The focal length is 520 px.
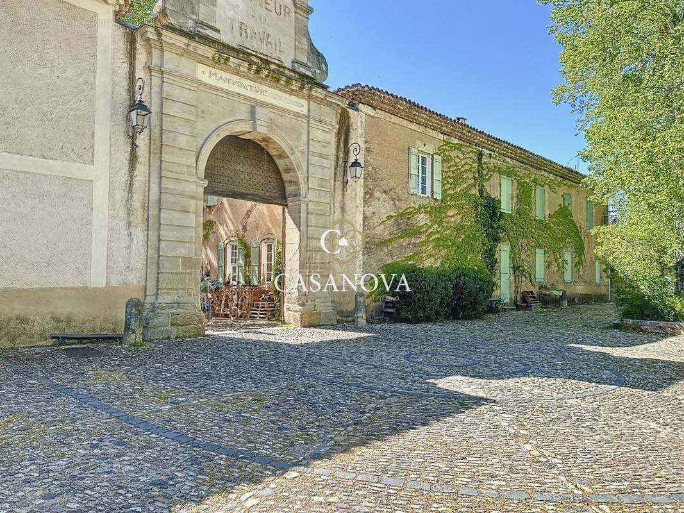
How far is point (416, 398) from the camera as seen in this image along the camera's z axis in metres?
4.95

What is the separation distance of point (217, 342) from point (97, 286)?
1987 mm

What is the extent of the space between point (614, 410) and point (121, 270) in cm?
688

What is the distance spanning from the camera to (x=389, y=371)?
247 inches

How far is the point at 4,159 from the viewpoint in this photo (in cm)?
702

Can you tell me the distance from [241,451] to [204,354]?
12.7 ft

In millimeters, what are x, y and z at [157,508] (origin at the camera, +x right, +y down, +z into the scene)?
(-915, 1246, 2590)

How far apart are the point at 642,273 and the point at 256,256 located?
10.2 meters

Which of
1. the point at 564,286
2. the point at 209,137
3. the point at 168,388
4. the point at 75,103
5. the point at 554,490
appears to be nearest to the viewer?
the point at 554,490

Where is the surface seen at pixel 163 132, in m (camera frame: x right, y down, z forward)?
(-2.90, -2.02, 8.52)

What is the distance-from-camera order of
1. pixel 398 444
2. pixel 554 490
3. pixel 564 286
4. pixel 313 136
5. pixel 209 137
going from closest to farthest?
pixel 554 490 → pixel 398 444 → pixel 209 137 → pixel 313 136 → pixel 564 286

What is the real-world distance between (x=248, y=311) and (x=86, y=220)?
5914mm

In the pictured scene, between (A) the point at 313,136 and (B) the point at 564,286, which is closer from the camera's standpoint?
(A) the point at 313,136

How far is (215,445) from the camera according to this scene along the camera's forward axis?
347cm

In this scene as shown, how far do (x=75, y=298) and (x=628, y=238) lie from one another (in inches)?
430

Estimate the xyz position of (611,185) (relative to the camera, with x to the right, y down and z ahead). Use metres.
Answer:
(5.54, -1.46, 10.75)

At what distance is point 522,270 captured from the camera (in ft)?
58.4

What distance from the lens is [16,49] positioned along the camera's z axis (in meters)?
7.15

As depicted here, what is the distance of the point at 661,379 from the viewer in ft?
19.5

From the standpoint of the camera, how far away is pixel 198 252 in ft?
29.2

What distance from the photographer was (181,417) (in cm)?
411

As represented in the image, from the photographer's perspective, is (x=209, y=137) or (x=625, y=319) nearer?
(x=209, y=137)

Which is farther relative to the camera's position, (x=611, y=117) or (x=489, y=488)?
(x=611, y=117)
